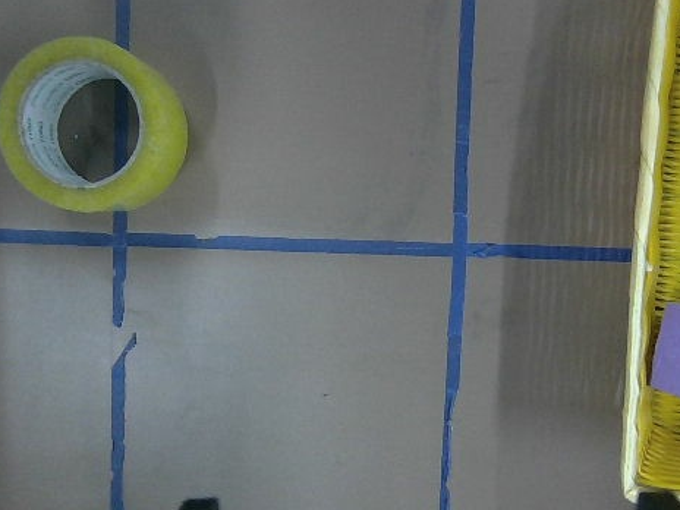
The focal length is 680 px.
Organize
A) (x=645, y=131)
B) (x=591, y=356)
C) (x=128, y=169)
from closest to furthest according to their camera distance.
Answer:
(x=645, y=131) → (x=128, y=169) → (x=591, y=356)

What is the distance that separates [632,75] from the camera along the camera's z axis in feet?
1.535

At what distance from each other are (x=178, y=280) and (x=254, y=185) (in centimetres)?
8.8

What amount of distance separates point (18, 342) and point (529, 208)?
1.258 ft

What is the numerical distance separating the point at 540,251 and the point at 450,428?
14.4cm

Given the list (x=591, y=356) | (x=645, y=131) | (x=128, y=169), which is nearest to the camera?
(x=645, y=131)

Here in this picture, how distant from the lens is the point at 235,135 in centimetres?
48.8

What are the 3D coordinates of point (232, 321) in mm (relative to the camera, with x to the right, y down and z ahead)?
(-78, 48, 497)

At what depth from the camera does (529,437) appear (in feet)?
1.601

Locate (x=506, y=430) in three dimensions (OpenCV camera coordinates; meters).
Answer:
(0.121, 0.128, 0.489)

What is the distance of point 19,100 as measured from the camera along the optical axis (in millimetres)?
445

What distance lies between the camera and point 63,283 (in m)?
0.504

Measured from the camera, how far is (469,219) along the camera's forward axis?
18.93 inches

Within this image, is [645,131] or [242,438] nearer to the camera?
[645,131]

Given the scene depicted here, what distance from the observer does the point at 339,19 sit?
47.8 cm

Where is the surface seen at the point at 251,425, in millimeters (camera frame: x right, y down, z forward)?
(-65, 125, 501)

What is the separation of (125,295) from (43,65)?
6.46 inches

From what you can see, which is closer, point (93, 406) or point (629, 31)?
point (629, 31)

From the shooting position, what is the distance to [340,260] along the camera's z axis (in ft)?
1.603

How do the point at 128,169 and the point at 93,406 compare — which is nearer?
the point at 128,169

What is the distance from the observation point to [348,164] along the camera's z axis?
48.4cm

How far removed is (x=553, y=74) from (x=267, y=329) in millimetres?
271

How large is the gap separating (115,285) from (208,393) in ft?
0.341
